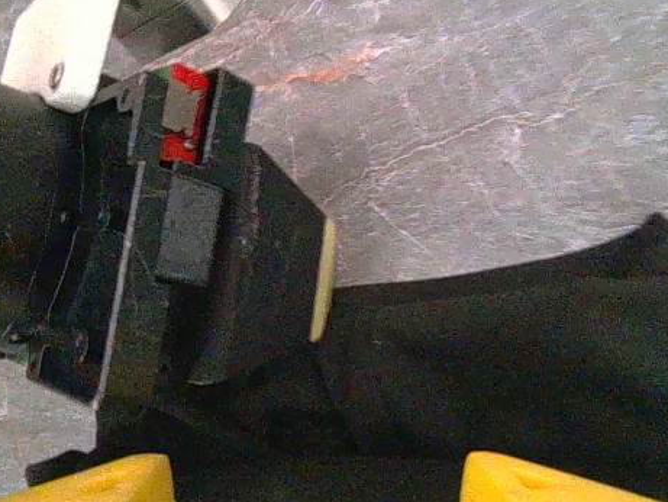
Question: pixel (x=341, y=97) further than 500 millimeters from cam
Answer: No.

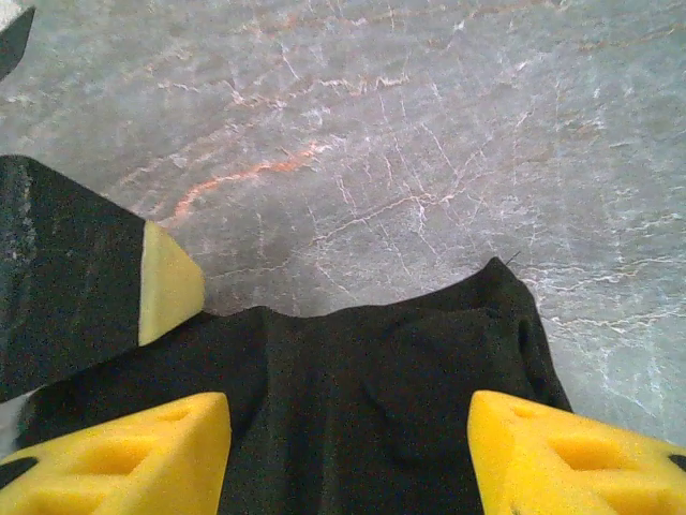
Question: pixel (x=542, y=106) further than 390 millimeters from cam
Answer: No.

